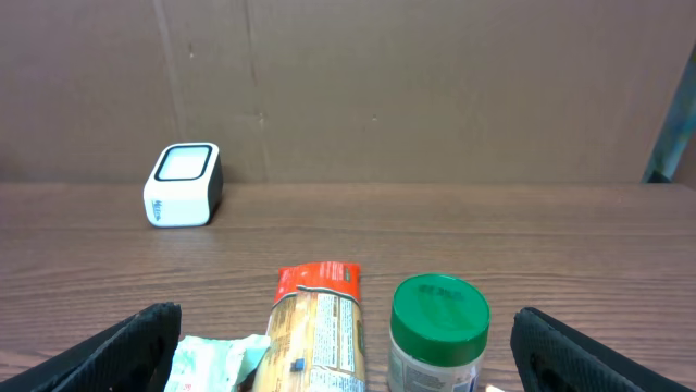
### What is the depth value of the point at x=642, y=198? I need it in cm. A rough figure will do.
55 centimetres.

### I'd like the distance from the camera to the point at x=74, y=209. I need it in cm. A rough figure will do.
56 centimetres.

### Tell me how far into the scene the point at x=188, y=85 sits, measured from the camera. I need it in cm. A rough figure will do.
59 centimetres.

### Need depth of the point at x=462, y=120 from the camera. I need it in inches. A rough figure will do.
23 inches.

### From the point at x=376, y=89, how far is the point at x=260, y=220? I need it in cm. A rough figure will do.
28 centimetres.

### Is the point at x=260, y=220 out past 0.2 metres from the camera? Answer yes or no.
Yes.

